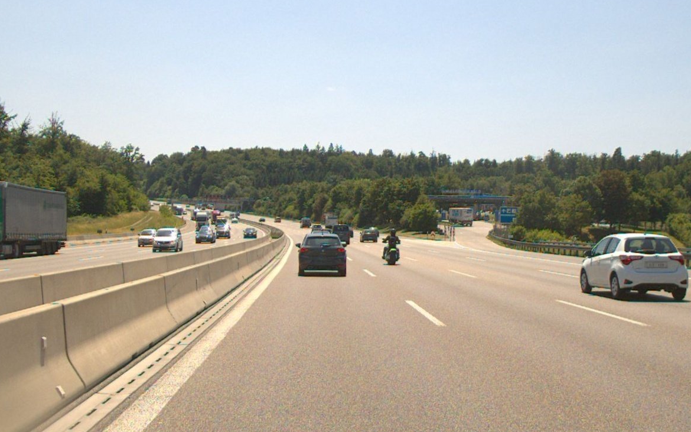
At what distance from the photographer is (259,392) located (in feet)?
30.5

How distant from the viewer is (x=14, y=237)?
5255 cm

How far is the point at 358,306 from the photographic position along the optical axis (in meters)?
21.1

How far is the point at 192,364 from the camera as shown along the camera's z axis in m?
11.5

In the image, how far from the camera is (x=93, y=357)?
969 centimetres

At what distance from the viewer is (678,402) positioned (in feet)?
29.9

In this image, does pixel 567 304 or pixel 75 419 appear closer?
pixel 75 419

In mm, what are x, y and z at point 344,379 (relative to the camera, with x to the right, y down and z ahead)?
(-17, 1692, 10308)

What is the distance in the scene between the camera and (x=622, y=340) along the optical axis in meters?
14.5

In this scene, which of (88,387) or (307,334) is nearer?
(88,387)

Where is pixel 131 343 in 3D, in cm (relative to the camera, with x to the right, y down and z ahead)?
(-260, 147, 1151)

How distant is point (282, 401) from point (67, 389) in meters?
1.95

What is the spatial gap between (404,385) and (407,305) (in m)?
11.5

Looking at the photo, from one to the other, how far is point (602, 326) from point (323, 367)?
6.99 meters

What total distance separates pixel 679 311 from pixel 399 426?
43.0ft

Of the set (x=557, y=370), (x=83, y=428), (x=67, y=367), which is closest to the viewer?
(x=83, y=428)

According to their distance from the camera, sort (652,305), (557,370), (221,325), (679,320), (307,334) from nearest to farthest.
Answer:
(557,370) → (307,334) → (221,325) → (679,320) → (652,305)

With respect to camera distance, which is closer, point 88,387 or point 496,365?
point 88,387

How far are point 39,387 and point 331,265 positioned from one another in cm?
2388

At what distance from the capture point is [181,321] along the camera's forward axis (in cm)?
1537

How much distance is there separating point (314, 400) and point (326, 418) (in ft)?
2.64

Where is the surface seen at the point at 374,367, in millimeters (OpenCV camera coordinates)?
(344, 1731, 11407)

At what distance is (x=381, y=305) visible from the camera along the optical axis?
71.0 ft
